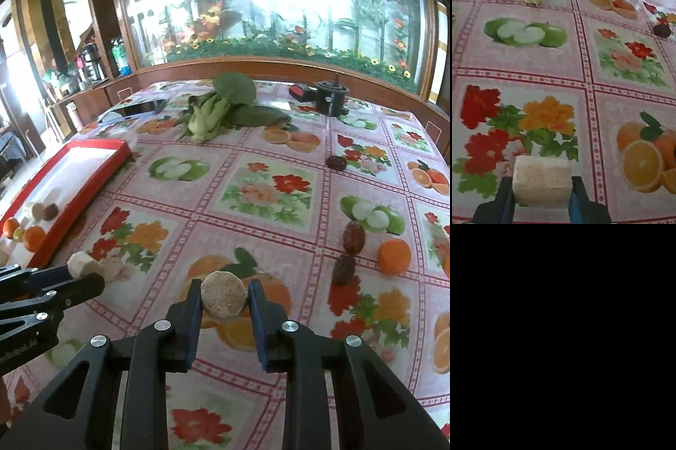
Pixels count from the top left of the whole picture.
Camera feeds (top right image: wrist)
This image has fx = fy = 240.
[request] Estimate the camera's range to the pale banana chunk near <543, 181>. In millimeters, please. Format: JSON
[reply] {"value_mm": 105}
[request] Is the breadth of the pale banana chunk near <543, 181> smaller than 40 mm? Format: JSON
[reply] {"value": true}
